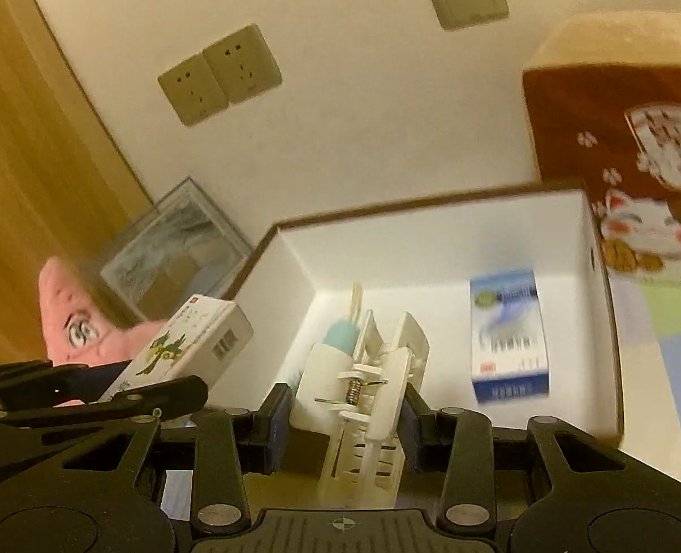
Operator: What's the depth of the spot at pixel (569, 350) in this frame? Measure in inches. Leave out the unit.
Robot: 13.4
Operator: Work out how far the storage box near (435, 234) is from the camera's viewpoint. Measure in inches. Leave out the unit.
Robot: 16.6
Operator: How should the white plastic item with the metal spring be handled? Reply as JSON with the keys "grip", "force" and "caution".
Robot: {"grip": "hold it steadily by its plastic sides", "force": "gentle", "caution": "avoid pressing on or snagging the exposed spring"}
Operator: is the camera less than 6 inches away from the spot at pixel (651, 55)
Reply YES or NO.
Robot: NO
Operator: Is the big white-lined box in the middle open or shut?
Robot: Open at the top
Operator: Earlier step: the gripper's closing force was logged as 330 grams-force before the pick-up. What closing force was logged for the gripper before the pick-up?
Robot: The logged closing force was 330 grams-force.
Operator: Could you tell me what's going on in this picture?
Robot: A black gripper is holding a white plastic object over a white-lined box, which has a small blue and white carton inside. At the left, another small white carton with a green design sits between black gripper parts, near a pink plush toy. Behind them is a pale wall with sockets, and a brown box with a cartoon cat stands on the right.
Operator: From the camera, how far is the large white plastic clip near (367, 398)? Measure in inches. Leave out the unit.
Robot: 5.3
